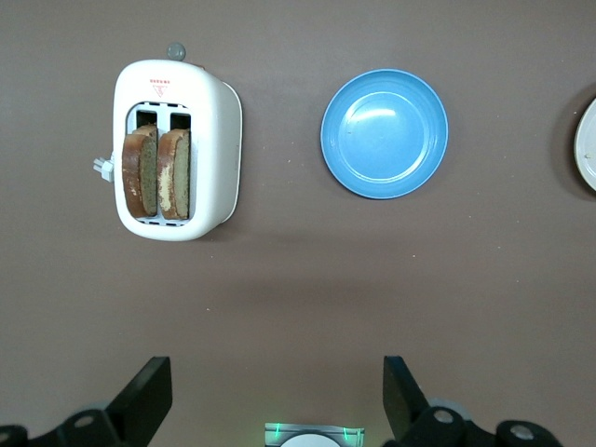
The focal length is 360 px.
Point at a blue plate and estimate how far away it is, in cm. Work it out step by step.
Position in the image: (386, 129)
Opposite edges: (384, 69), (384, 198)
Apparent size = 198 - 69 = 129 px
True size ≈ 19.8 cm
Depth = focal length * true size / apparent size = 360 * 19.8 / 129 = 55.3 cm
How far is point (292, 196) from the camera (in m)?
0.609
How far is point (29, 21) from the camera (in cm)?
56.1
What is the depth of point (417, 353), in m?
0.666
